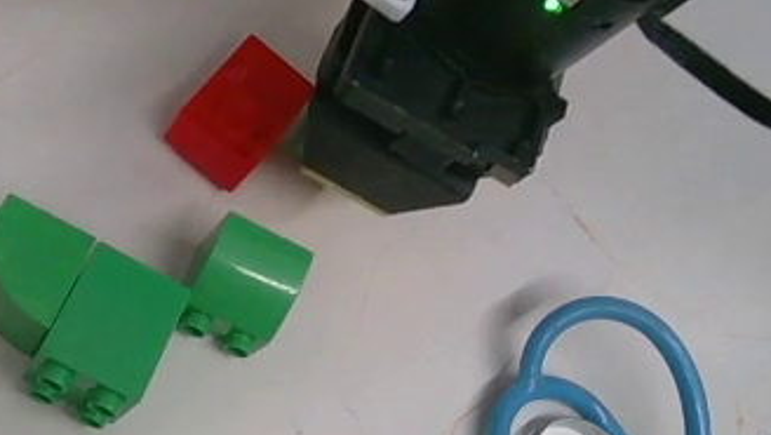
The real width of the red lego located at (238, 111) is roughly 3.3 cm.
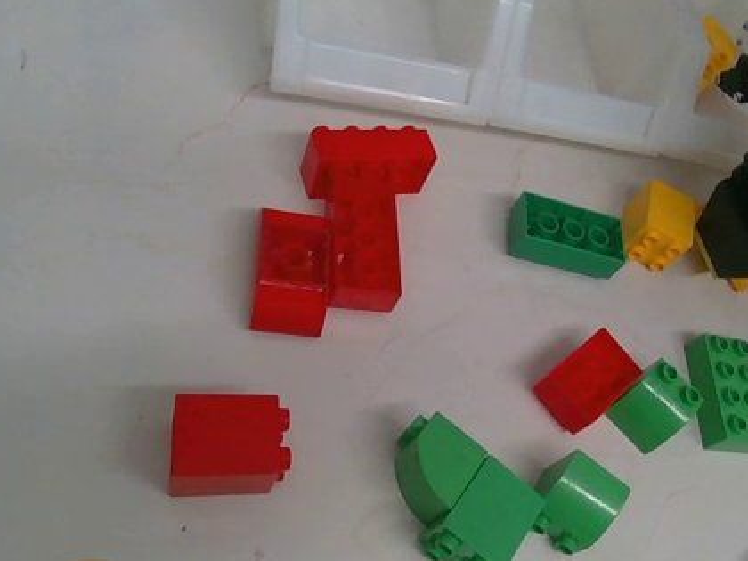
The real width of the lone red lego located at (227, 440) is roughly 4.0 cm.
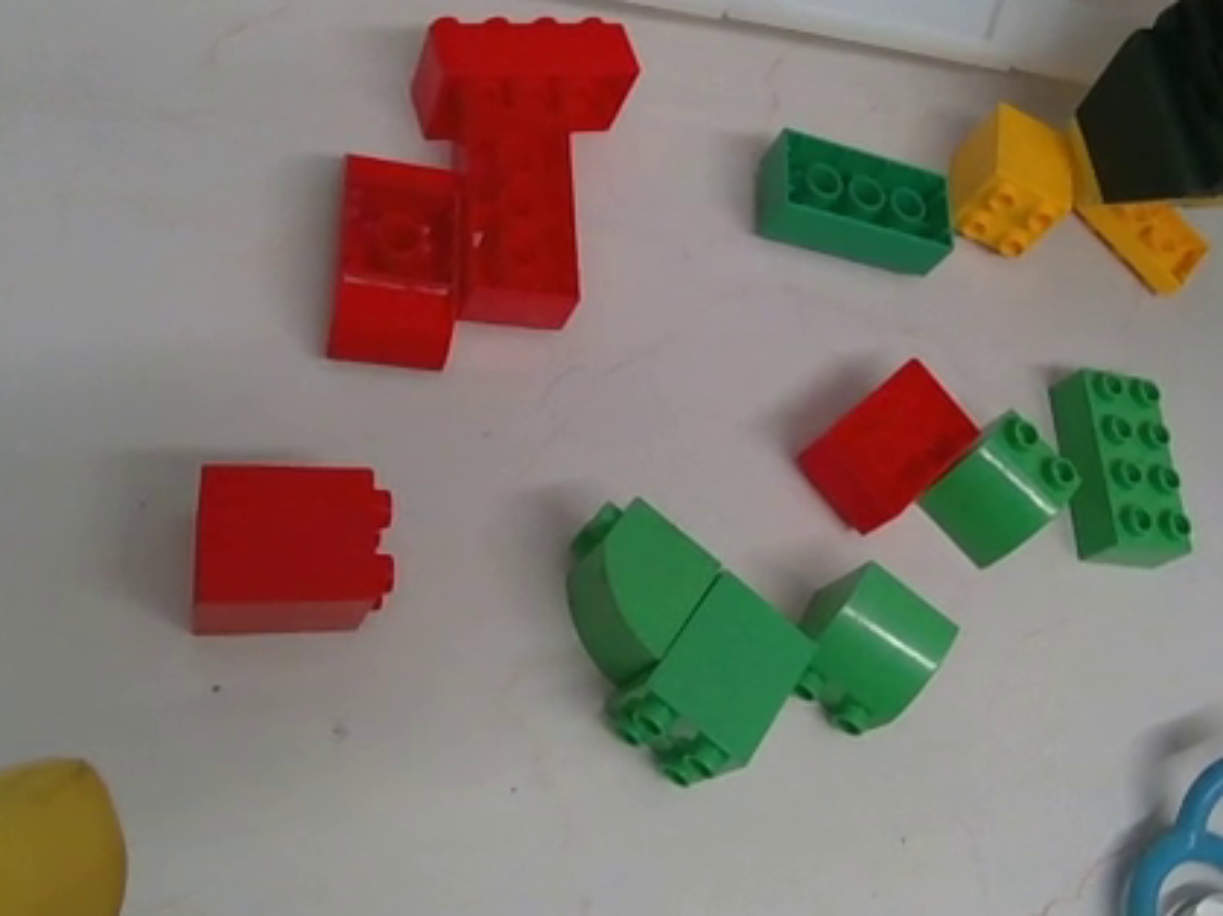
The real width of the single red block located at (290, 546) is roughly 4.0 cm.
